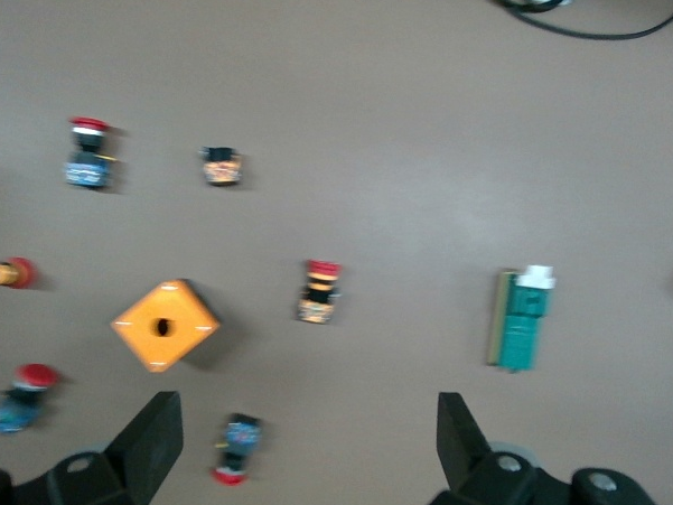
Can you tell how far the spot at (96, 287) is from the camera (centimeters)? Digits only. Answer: 53.8
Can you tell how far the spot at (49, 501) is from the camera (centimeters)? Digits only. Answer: 9.7
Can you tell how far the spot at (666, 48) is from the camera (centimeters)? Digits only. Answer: 55.7
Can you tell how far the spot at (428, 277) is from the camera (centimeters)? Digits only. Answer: 55.3
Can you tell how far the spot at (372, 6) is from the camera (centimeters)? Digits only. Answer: 54.1
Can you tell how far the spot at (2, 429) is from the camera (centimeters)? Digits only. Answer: 51.1
